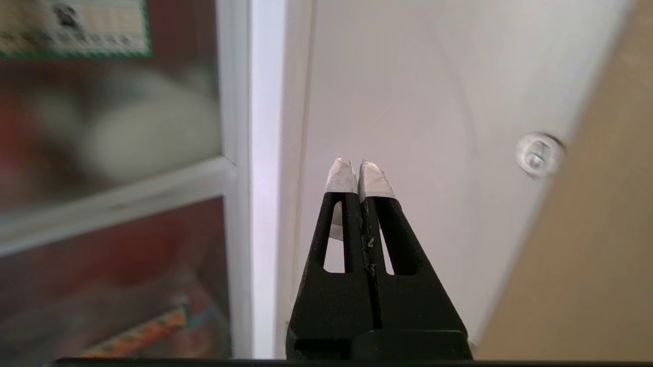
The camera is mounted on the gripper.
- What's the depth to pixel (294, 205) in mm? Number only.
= 790
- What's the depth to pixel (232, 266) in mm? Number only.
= 970
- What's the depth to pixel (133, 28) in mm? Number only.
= 539
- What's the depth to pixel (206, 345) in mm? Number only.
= 1033
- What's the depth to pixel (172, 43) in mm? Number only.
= 593
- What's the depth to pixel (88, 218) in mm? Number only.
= 660
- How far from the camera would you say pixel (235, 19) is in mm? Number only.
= 652
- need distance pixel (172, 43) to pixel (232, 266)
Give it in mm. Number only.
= 622
